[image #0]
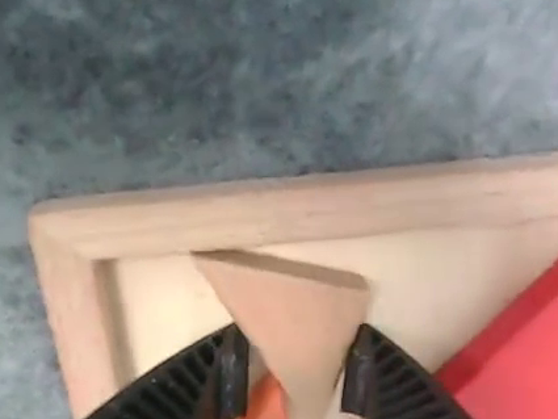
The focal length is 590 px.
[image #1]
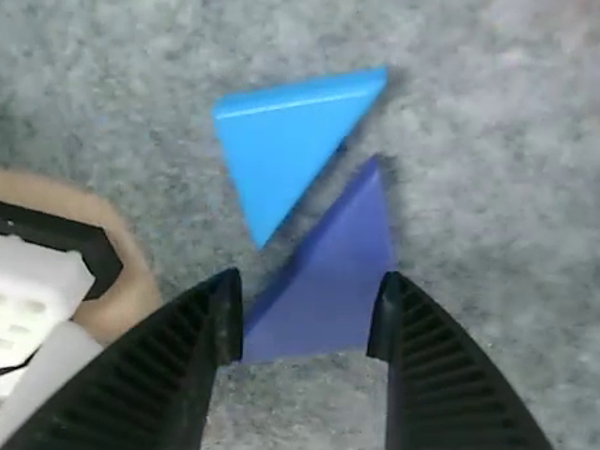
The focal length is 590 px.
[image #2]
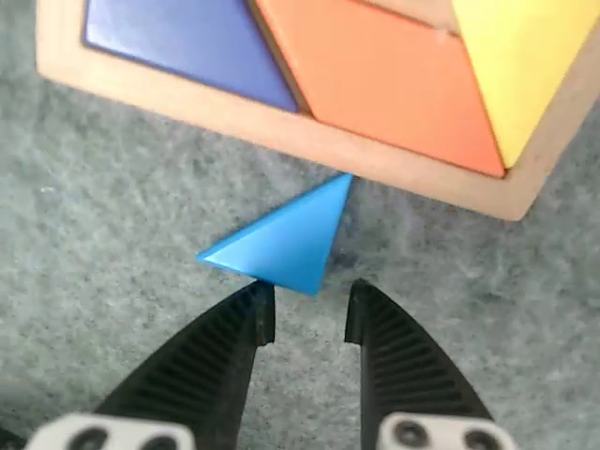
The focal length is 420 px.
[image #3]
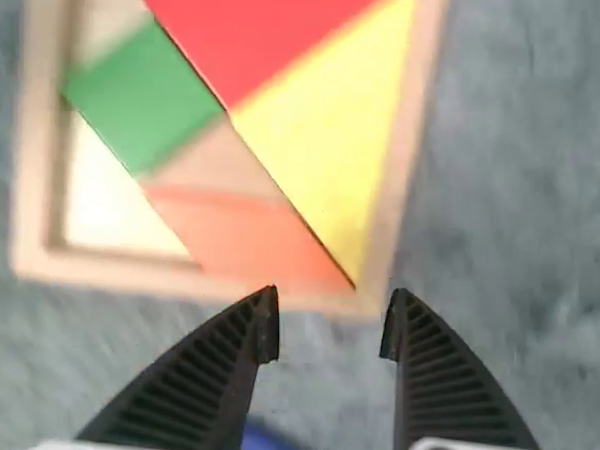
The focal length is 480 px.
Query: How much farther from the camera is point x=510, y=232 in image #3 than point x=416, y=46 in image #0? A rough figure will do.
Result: 6 cm.
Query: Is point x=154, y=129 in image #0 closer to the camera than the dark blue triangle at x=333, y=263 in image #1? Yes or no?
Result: Yes.
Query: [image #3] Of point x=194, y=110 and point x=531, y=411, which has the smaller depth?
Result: Point x=194, y=110.
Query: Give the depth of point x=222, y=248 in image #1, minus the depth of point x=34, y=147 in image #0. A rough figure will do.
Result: 4 cm.
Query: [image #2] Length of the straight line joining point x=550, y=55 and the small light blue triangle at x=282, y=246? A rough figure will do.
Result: 7 cm.
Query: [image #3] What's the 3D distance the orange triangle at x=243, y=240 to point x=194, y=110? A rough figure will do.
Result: 4 cm.
